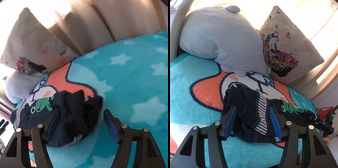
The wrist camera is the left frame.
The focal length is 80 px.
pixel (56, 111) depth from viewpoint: 9.7 cm
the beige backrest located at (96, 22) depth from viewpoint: 23.0 cm
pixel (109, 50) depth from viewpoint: 25.5 cm
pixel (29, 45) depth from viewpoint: 21.1 cm
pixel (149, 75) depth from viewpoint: 12.7 cm
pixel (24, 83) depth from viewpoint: 35.8 cm
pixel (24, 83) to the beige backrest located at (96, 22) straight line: 45.9 cm
